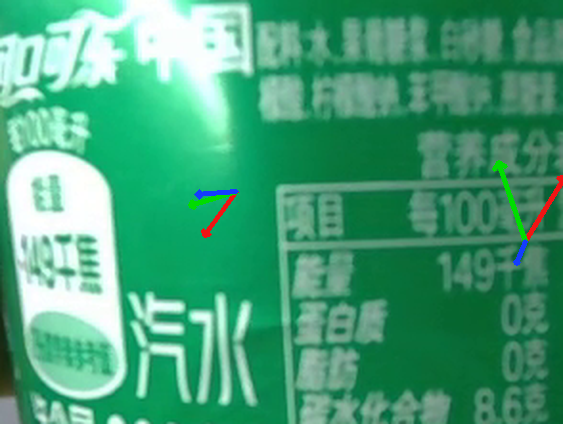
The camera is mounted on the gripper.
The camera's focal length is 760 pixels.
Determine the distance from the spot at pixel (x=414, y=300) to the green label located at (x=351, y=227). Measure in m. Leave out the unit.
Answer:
0.007
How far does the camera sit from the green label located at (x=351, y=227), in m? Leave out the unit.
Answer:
0.051
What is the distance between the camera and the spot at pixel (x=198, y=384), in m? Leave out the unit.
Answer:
0.054
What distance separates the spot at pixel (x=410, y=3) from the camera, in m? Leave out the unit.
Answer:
0.049
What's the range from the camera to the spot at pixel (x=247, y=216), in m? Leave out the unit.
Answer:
0.052
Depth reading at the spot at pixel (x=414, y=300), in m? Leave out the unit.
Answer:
0.051
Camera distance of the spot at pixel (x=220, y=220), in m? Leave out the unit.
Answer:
0.052
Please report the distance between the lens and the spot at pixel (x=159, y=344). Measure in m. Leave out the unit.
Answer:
0.055
